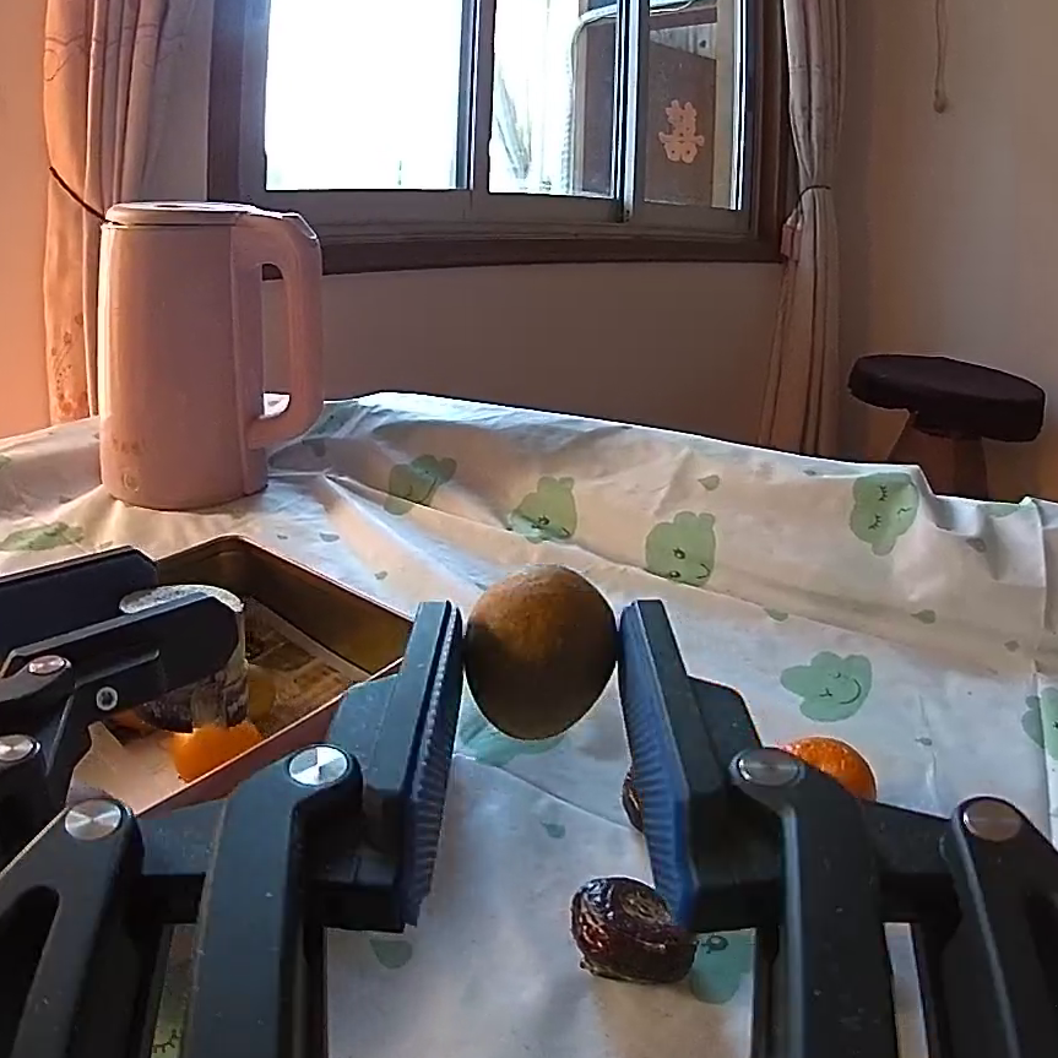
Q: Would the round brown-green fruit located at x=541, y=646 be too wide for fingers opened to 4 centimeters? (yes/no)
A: No.
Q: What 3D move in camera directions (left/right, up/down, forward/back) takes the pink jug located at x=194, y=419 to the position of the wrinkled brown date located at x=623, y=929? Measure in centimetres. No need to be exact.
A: Right 26 centimeters / down 15 centimeters / back 32 centimeters.
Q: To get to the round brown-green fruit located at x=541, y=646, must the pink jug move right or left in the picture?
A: Right.
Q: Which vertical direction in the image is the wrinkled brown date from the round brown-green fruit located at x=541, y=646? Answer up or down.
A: Down.
